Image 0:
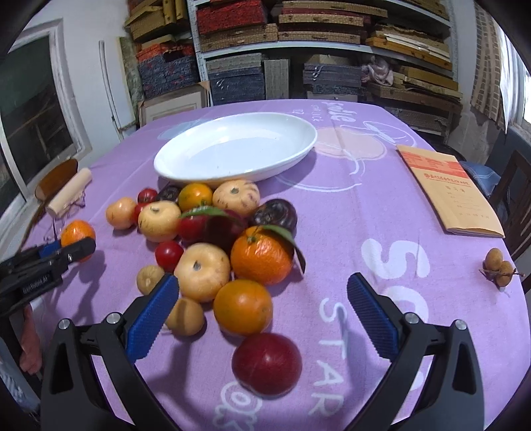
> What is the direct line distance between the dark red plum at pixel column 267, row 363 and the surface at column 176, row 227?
Approx. 14.7 centimetres
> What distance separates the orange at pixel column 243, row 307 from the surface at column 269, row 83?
Approx. 145.1 centimetres
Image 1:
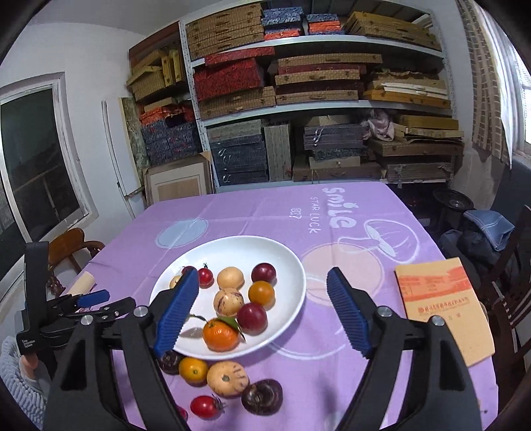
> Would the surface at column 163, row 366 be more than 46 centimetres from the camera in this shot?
No
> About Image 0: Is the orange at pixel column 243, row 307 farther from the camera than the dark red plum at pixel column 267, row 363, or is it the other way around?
The orange
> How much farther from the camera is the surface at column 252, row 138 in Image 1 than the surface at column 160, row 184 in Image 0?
102.2 centimetres
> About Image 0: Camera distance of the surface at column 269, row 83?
Approx. 118.0 centimetres
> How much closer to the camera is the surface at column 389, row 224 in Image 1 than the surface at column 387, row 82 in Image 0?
56.0 centimetres
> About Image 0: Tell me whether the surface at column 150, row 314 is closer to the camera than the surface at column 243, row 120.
Yes
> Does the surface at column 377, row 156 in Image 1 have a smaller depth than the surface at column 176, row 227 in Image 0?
No
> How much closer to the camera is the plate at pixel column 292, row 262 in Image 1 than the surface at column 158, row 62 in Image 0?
79.1 centimetres
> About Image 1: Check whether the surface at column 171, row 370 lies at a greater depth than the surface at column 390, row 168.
No
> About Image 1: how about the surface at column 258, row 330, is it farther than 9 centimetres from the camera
Yes
